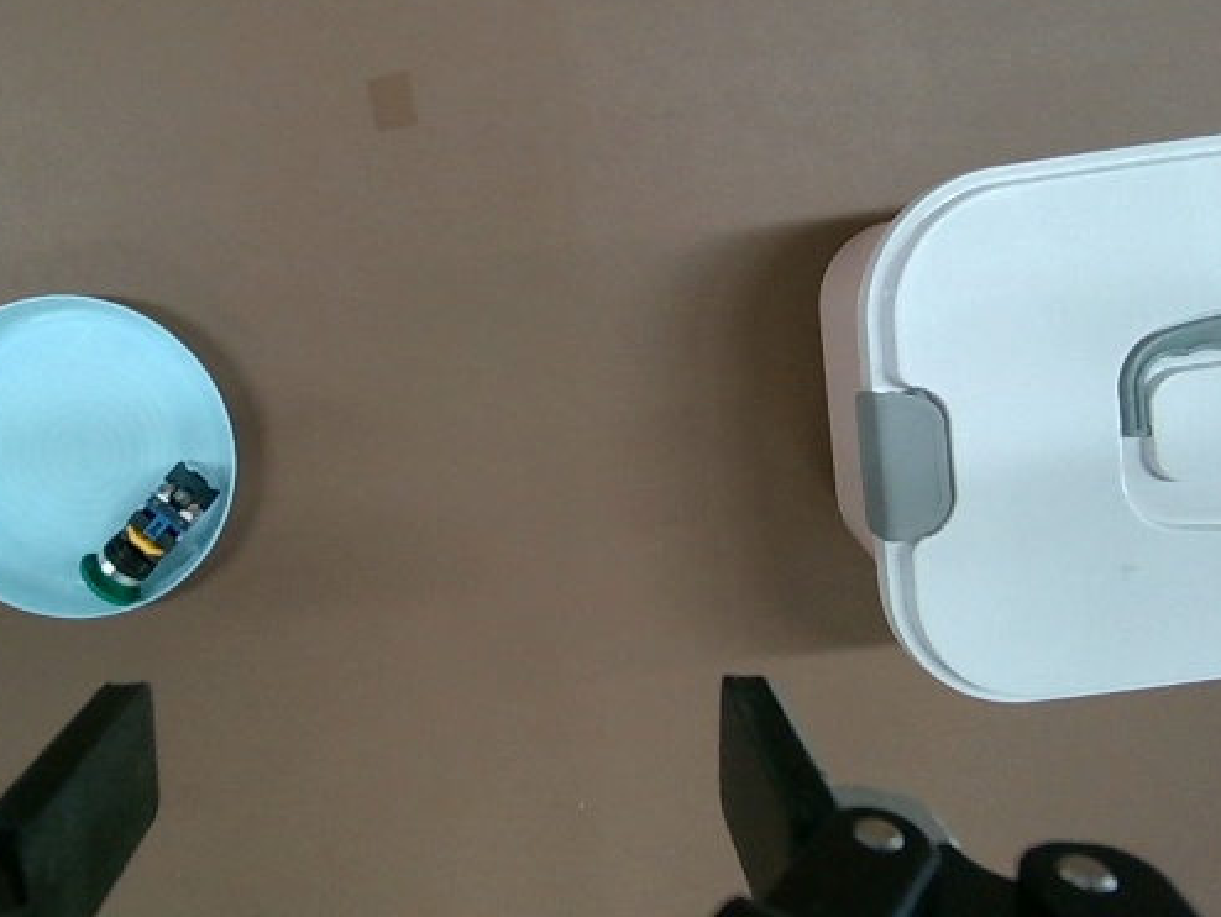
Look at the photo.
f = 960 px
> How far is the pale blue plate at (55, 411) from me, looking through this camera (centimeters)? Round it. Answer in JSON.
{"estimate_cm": 55}
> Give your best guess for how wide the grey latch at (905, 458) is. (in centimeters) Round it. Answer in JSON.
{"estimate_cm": 4}
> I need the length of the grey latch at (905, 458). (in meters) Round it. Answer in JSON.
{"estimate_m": 0.06}
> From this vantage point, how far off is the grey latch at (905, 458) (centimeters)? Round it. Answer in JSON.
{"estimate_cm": 40}
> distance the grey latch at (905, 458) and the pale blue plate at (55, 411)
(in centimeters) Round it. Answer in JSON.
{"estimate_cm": 45}
